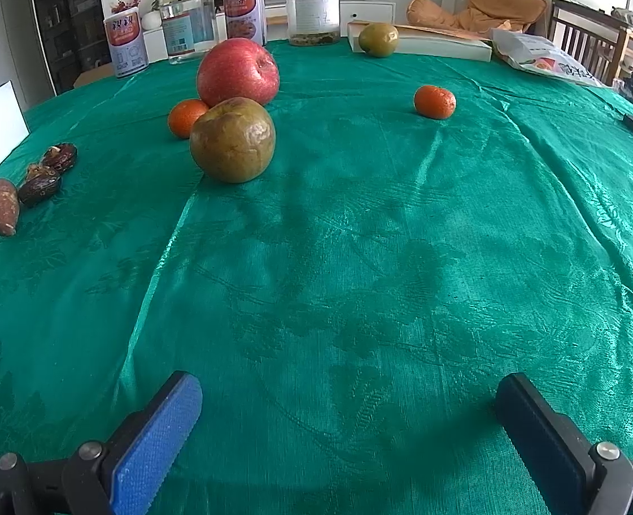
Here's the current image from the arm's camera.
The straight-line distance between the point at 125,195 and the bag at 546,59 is 52.5 cm.
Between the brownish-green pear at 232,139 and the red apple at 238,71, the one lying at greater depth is the red apple.
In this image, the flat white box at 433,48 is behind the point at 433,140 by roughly 18.5 cm.
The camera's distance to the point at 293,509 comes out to 8.4 cm.
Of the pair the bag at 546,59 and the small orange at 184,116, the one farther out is the bag.
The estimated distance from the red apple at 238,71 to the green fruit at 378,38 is 23.9 cm.
